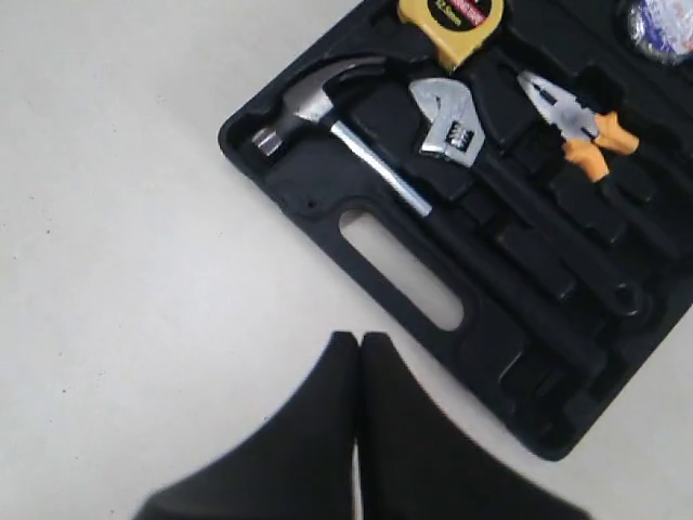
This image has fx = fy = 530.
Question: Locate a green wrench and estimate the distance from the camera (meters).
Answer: Can't see any green wrench

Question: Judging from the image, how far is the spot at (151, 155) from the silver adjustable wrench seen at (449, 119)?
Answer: Approx. 0.190 metres

